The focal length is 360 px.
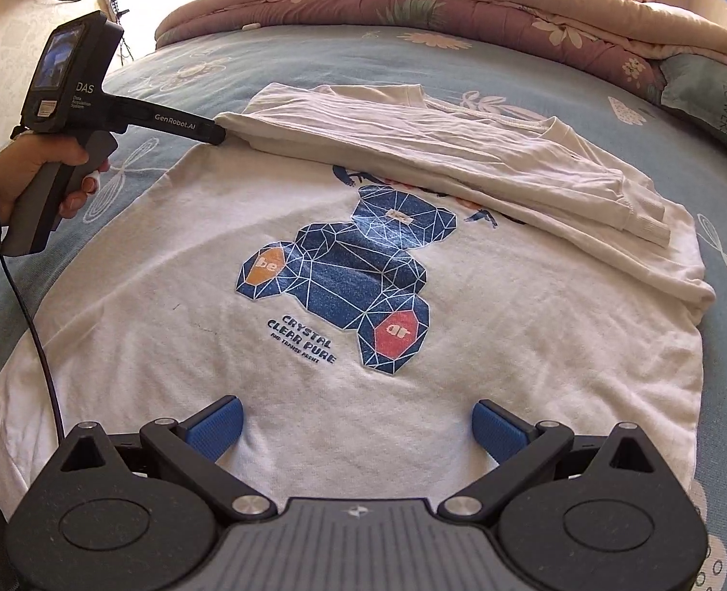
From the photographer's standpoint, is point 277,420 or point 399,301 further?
point 399,301

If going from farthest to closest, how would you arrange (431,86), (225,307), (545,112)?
(431,86), (545,112), (225,307)

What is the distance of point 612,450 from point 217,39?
1.150m

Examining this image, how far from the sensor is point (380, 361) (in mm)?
159

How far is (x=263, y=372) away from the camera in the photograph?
0.155 m

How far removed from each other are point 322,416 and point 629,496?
0.120 meters

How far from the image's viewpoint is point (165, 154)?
30.5 cm

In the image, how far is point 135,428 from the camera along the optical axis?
0.137 metres

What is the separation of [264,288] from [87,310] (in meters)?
0.120

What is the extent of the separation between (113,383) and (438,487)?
0.545 ft

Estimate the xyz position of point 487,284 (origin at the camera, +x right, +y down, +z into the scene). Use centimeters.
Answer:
(6.6, -0.6, 18.4)

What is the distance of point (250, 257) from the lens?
7.75 inches

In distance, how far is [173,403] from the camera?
0.475 ft

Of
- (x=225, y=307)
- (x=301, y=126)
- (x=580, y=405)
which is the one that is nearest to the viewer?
(x=580, y=405)

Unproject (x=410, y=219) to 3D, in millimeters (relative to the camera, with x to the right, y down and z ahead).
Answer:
(29, -48, 221)

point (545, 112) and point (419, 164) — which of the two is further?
point (545, 112)

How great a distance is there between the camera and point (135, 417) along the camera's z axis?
0.462 feet

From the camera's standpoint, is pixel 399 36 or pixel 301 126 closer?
pixel 301 126

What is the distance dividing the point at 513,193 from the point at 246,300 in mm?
180

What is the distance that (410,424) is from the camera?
5.53 inches

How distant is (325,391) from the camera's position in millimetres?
150

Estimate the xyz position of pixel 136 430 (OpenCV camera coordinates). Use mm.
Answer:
(-108, 63, 137)
